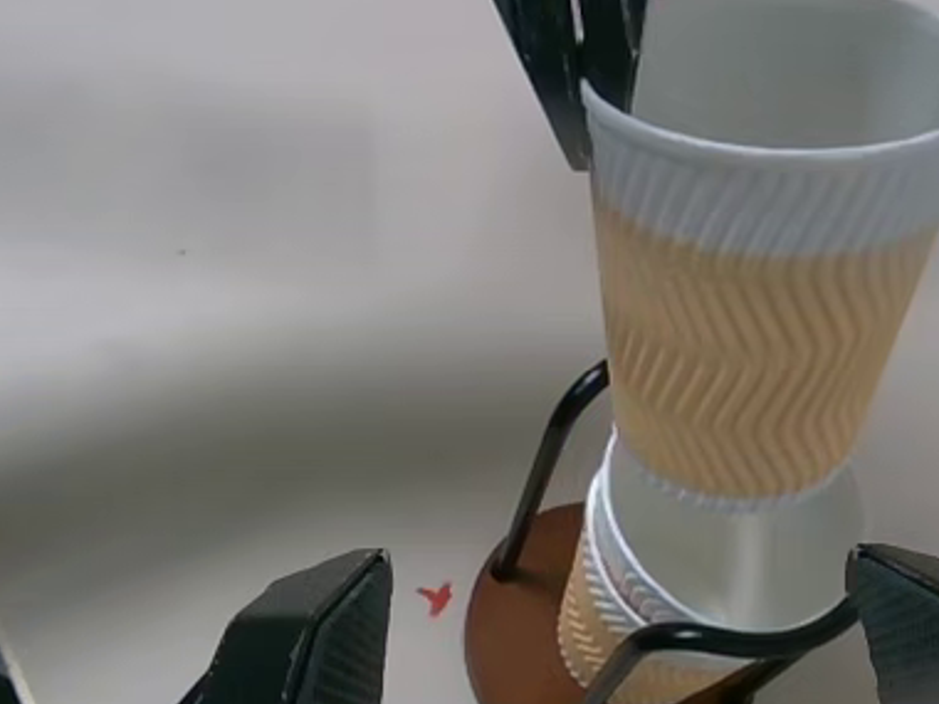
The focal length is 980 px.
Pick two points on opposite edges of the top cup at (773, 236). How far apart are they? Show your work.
Physical span: about 5.9 cm
Opposite edges: (594, 165), (913, 292)
Span in pixels = sqrt((913 - 594)^2 + (292 - 165)^2) = 343 px
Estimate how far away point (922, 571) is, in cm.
9.1
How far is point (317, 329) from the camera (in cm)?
37.9
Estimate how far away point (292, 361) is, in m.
0.371
